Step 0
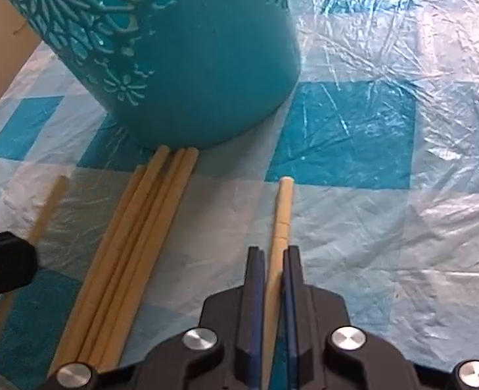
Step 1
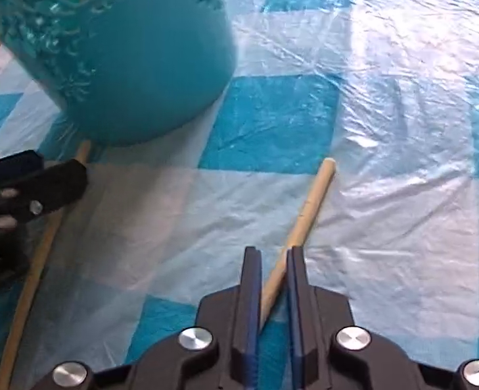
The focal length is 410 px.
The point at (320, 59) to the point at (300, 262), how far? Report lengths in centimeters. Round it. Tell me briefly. About 11 centimetres.
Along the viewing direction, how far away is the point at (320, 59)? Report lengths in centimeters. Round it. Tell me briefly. 18 centimetres from the camera.
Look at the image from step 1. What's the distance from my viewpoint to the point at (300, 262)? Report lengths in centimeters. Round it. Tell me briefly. Looks like 11 centimetres.
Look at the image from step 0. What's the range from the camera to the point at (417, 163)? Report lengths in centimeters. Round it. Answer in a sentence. I'd say 13 centimetres.
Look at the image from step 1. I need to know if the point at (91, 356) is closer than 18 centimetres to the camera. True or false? true
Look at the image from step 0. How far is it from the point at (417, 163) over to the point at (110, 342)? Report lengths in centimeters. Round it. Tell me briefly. Approximately 13 centimetres.
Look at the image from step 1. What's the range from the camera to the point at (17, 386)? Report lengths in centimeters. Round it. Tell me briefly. Looks like 13 centimetres.
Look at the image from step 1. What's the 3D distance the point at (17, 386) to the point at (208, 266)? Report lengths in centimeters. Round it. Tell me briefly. Approximately 10 centimetres.
